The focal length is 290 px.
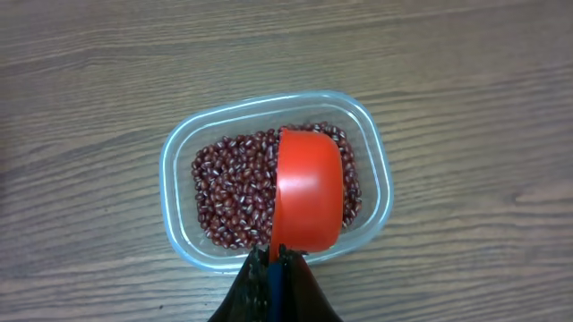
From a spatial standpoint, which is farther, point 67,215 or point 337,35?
point 337,35

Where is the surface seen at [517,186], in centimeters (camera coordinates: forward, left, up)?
(27.3, -22.1, -2.6)

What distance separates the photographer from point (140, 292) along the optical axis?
0.25 m

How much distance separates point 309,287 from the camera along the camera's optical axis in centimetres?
6.7

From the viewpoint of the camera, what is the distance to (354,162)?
241mm

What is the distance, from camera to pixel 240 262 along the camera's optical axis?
189 millimetres

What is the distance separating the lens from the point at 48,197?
272mm

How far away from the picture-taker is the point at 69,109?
0.29m

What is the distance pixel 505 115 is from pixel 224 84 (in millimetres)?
287

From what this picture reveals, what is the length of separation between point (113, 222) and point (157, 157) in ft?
0.23

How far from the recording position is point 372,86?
29.8 cm

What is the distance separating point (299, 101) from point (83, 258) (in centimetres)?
23.7

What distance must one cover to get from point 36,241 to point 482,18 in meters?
0.50

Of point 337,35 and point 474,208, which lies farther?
point 337,35

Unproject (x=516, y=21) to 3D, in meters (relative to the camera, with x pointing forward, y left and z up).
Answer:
(0.317, -0.255, 0.152)

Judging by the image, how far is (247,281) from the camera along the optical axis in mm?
70

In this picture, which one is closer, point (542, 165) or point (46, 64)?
point (542, 165)
